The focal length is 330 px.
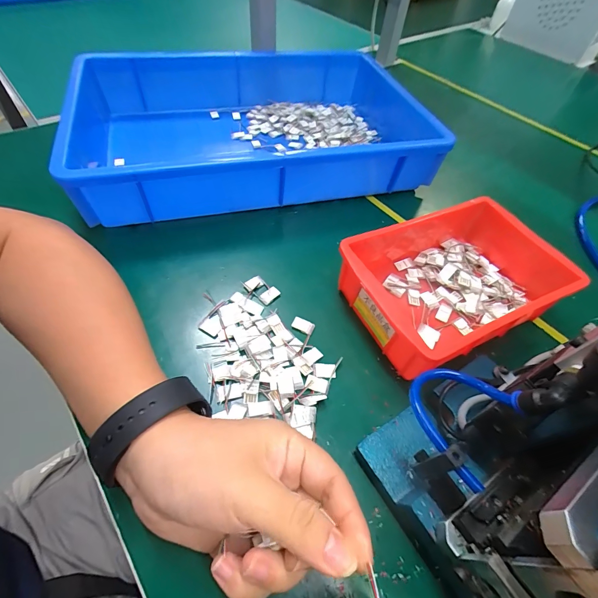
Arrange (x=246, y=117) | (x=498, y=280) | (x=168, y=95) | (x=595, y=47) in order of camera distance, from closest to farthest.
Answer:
(x=498, y=280)
(x=168, y=95)
(x=246, y=117)
(x=595, y=47)

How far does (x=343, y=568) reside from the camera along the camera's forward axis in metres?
0.155

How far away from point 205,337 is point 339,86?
47.0cm

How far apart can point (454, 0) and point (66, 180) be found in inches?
47.44

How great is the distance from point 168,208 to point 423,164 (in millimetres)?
302

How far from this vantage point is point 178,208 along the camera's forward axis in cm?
35.1

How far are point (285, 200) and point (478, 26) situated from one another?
0.884 meters

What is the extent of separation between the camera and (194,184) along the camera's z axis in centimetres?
32.4

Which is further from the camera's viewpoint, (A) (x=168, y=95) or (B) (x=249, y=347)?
(A) (x=168, y=95)

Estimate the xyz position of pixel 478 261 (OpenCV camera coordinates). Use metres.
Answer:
(0.198, -0.042, 0.361)

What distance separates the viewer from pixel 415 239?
1.176 feet

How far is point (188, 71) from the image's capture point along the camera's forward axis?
41.0cm

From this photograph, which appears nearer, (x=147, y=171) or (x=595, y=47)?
(x=147, y=171)

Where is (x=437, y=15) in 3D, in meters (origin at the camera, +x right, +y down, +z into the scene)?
(0.406, -0.834, 0.957)

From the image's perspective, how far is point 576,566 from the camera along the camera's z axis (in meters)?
0.109

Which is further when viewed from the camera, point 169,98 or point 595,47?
point 595,47

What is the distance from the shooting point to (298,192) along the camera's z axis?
381mm

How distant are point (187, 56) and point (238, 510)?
1.598ft

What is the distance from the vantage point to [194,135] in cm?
46.2

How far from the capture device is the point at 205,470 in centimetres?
17.1

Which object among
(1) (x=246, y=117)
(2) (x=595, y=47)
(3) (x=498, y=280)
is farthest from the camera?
(2) (x=595, y=47)

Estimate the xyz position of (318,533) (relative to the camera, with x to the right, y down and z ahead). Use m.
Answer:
(0.010, 0.115, 0.159)

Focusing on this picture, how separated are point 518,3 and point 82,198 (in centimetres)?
98.2
